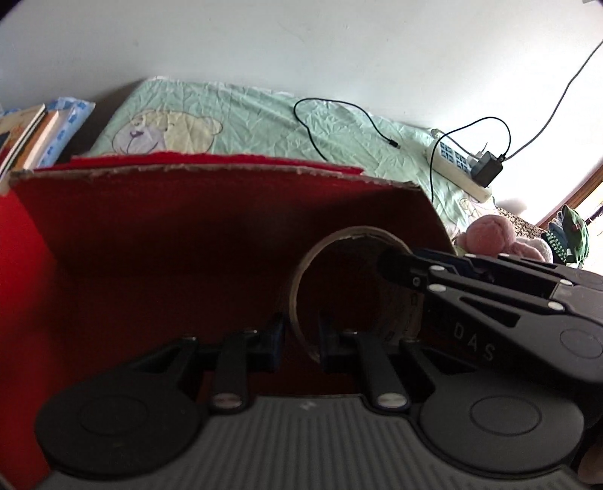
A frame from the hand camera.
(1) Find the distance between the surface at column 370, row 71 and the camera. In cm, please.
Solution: About 47.2 cm.
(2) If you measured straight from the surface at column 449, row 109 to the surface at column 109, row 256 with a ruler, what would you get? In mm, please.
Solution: About 718 mm.
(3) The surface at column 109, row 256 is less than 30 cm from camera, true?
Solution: Yes.
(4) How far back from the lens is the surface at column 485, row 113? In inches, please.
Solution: About 22.4 in.
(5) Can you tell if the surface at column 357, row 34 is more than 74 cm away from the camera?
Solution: No.
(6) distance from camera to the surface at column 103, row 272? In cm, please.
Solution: About 19.5 cm.
